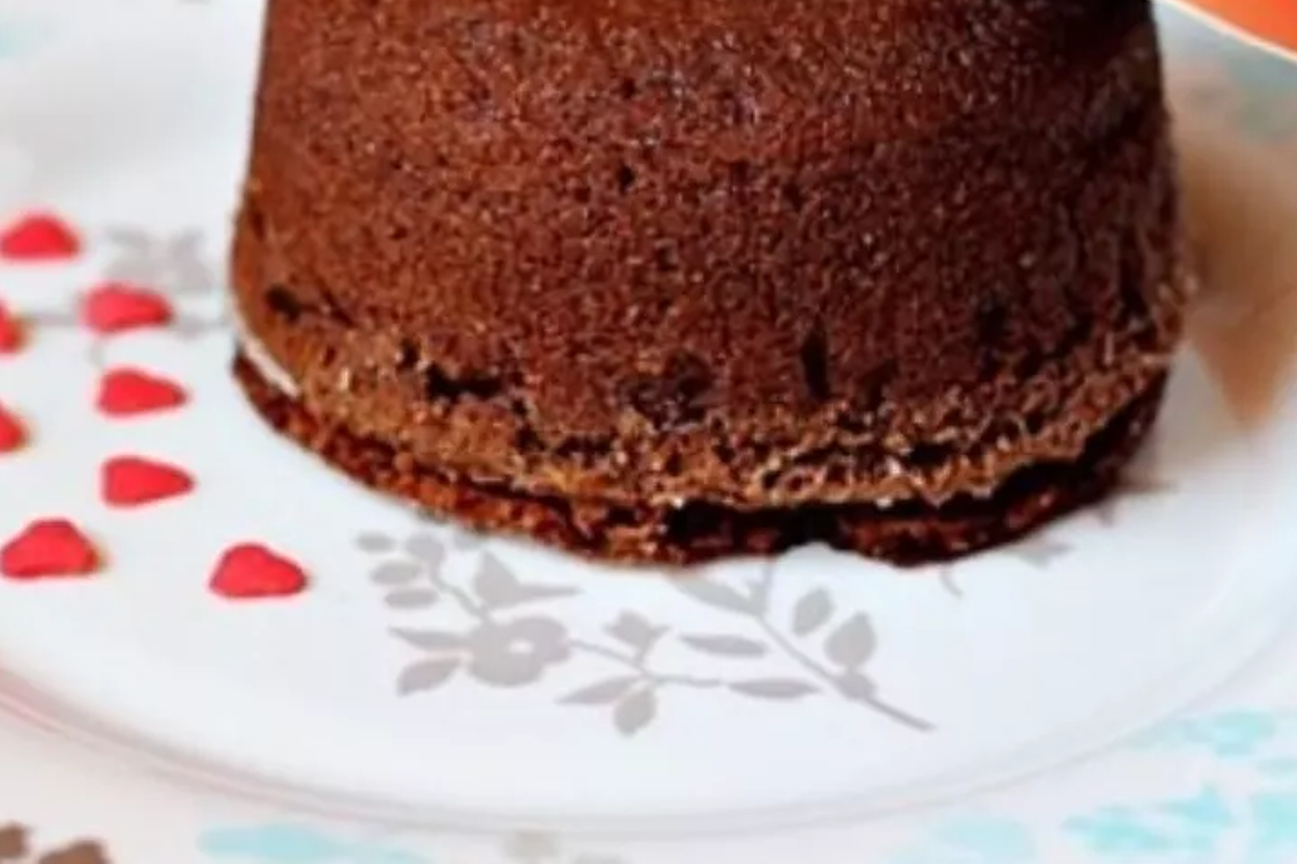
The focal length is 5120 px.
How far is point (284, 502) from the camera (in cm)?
43.7
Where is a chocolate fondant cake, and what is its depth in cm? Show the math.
Location: (699, 184)
Opposite edges: (261, 79), (1177, 295)
Size in pixels = sqrt((1177 - 261)^2 + (295 - 79)^2) = 941 px
True size: about 7.8 cm
Distance = focal length * true size / size in pixels = 5120 * 7.8 / 941 = 42.4 cm
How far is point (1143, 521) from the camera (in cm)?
43.5
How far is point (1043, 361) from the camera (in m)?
0.43
